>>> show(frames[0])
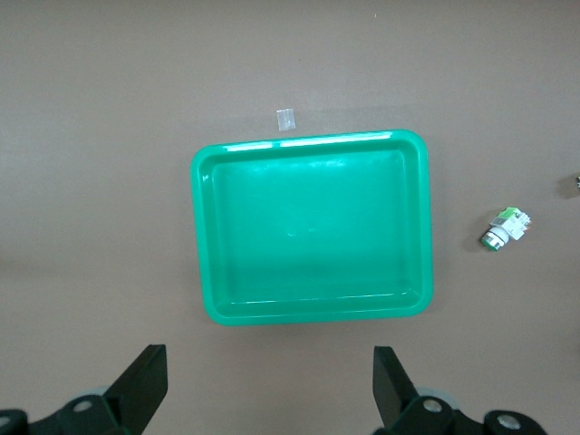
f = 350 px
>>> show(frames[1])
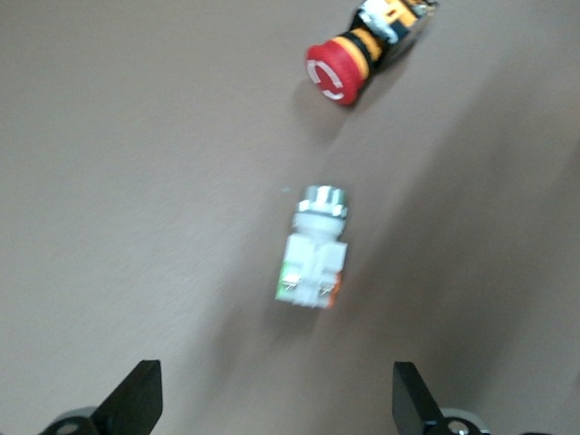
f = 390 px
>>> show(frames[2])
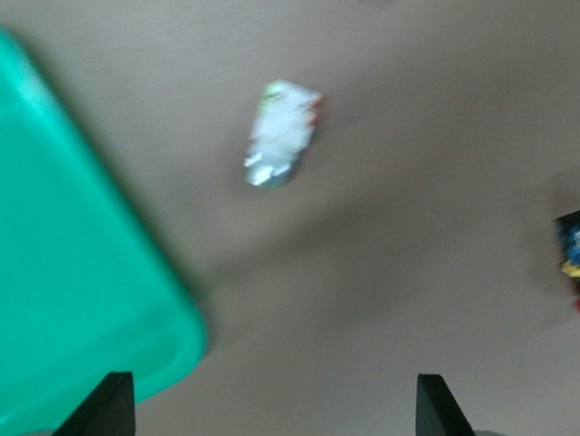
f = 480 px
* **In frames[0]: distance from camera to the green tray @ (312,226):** 52.3 cm
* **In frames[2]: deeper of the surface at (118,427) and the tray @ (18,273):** the tray @ (18,273)
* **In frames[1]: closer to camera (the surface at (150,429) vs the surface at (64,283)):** the surface at (150,429)
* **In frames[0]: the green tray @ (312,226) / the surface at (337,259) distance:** 6.3 cm
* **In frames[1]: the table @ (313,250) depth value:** 20.5 cm
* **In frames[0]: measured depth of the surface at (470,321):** 52.7 cm
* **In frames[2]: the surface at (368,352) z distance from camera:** 37.9 cm
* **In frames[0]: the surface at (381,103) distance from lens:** 50.0 cm
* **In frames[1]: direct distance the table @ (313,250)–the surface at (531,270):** 14.8 cm
